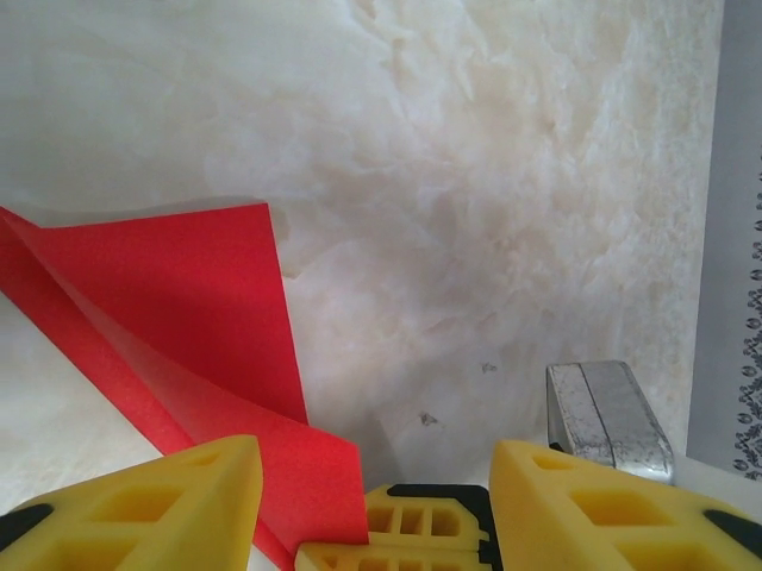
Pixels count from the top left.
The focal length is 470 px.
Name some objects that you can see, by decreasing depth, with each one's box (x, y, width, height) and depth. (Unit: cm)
1. red folded paper: [0, 205, 368, 364]; 14.4 cm
2. silver metal block: [546, 362, 129, 122]; 12.5 cm

